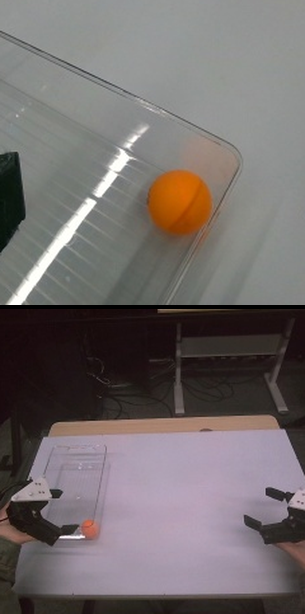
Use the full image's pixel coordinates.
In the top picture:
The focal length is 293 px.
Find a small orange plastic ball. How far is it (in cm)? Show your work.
Pixel: (180, 202)
Endpoints: (179, 169), (179, 235)
Span in the image = 235 − 169 = 66 px
Physical span ≈ 4.0 cm
Distance = focal length × physical span / span in the image = 293 × 4.0 / 66 = 17.8 cm
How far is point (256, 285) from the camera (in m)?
0.186
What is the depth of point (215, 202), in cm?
21.1
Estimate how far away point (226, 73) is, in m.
0.267
